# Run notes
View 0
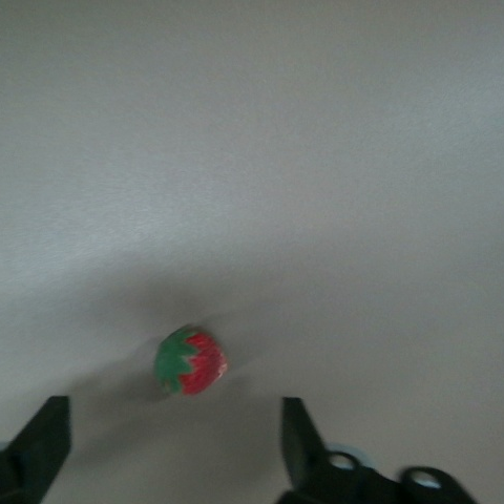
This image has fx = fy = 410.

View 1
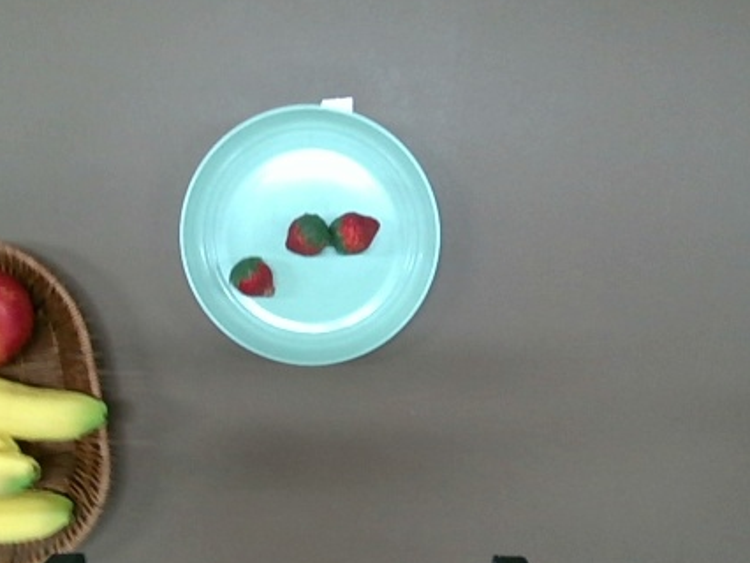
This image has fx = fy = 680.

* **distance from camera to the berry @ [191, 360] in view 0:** 0.189 metres
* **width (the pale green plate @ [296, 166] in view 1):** 0.199 metres
